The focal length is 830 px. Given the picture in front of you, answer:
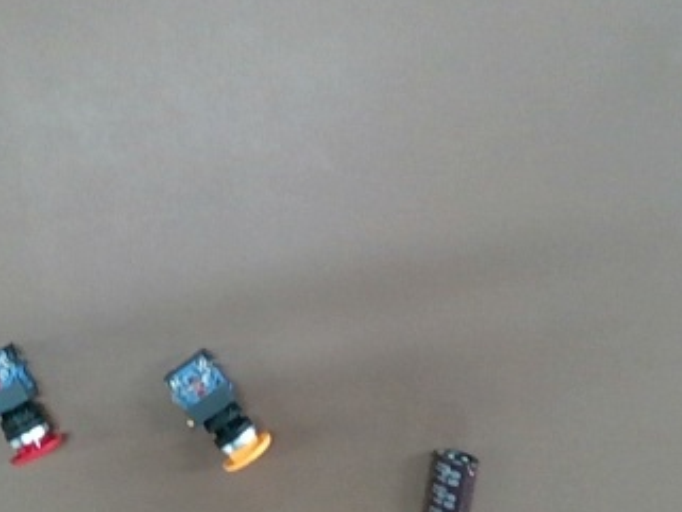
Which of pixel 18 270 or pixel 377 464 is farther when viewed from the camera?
pixel 377 464

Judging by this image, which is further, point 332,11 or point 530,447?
point 530,447

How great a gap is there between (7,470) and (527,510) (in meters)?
0.378

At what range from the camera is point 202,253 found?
0.563m

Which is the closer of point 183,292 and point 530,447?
point 183,292

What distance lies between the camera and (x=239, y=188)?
0.562m

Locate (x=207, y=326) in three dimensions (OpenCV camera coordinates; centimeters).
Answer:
(-9.4, 4.9, 56.8)

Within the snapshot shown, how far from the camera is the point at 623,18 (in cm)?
58.9

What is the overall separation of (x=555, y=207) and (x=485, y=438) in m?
0.171

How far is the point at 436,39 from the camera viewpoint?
0.572 meters

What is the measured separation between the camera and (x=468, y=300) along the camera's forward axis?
0.592 metres

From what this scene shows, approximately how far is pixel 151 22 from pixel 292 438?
304 millimetres

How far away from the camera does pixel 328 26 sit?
560 mm

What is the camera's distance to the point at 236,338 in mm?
572

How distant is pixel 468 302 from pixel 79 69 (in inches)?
12.29

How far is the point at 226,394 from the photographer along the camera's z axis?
0.549m

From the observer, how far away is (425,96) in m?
0.574

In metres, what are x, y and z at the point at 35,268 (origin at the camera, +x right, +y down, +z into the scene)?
(-0.211, 0.009, 0.547)

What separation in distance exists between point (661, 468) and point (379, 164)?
305 millimetres

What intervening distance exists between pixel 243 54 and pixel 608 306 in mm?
311

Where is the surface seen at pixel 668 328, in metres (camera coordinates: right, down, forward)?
(0.230, 0.052, 0.615)
